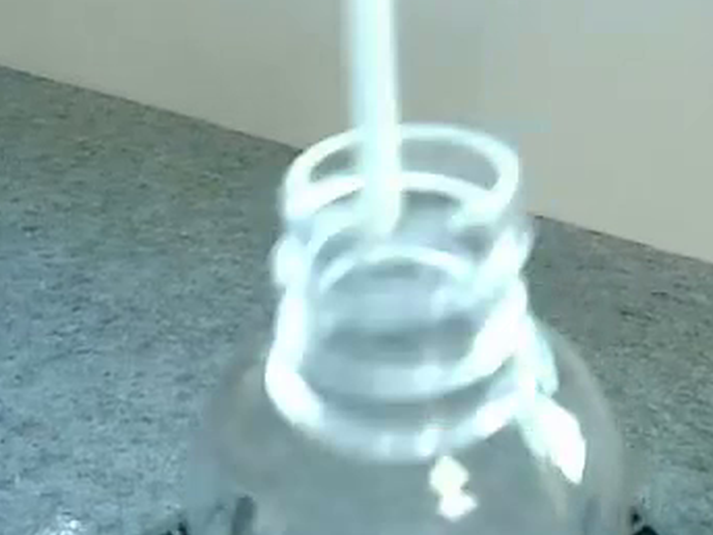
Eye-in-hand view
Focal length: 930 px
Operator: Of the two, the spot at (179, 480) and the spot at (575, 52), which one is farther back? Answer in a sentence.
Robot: The spot at (575, 52) is the more distant one.
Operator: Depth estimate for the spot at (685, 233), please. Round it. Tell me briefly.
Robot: Depth: 45 cm.
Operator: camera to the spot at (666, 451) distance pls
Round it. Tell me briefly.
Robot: Approximately 32 cm.
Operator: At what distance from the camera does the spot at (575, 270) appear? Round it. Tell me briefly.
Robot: 43 cm or so.
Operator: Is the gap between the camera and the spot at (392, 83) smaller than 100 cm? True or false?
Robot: True
